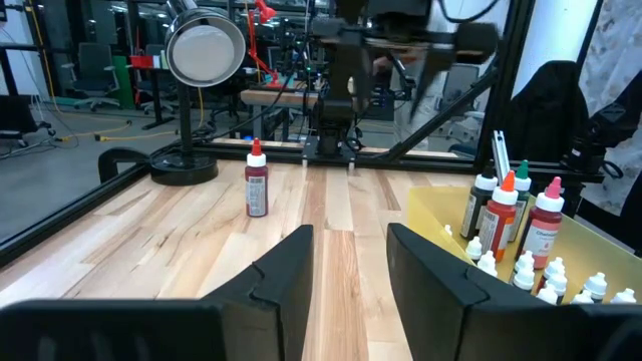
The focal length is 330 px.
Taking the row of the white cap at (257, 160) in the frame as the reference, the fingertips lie below it.
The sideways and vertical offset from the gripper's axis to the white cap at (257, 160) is 0.109 metres left and 0.077 metres down.
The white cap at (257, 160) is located 0.388 metres from the end effector's fingertips.
